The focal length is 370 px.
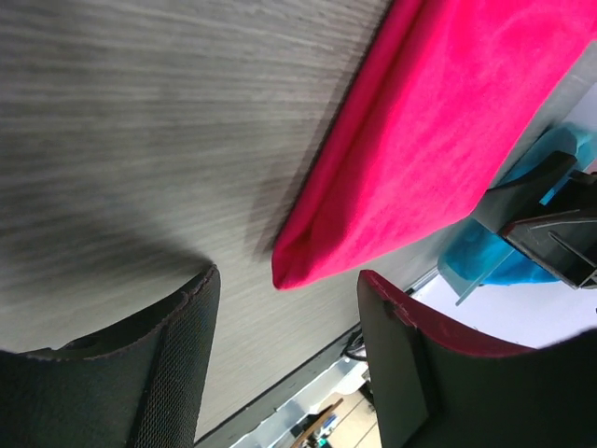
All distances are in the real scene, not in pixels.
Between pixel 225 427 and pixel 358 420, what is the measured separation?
3454 mm

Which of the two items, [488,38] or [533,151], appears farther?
[533,151]

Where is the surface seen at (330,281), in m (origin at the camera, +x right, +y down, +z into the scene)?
(0.024, 0.043, 0.284)

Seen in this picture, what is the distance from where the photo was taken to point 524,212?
0.358 m

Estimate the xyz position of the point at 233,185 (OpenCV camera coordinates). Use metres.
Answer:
(-0.022, -0.014, 0.123)

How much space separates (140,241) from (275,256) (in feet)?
0.226

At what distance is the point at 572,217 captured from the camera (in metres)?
0.281

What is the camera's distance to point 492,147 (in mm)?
246

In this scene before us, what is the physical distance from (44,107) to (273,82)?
0.189 feet

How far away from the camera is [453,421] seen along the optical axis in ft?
0.214

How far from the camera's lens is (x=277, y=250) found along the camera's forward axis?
167 millimetres

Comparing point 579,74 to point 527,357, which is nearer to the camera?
point 527,357

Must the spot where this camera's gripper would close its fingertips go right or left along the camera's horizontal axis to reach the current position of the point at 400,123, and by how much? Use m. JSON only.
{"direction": "right", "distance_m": 0.042}

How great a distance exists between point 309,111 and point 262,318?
0.148m

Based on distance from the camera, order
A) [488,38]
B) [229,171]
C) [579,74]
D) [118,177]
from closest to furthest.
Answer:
1. [118,177]
2. [229,171]
3. [488,38]
4. [579,74]

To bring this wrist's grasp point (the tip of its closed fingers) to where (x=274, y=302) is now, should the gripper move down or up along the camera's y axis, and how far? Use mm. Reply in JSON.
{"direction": "down", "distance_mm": 30}

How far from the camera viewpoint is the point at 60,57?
2.54 inches

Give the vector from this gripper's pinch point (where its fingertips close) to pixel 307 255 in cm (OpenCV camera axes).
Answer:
(0.7, -0.5, 1.1)

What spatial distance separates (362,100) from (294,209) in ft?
0.178

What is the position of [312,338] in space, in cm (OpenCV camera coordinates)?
(1.3, 11.6, 37.7)

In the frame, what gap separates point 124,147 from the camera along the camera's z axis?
3.36 inches

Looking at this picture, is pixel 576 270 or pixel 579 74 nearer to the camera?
pixel 576 270

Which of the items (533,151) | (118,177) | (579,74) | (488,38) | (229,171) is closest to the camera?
(118,177)

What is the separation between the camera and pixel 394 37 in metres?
0.119

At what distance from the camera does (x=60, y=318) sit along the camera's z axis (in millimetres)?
108

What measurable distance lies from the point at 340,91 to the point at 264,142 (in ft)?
0.112

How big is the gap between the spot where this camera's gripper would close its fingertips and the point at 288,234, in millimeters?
20
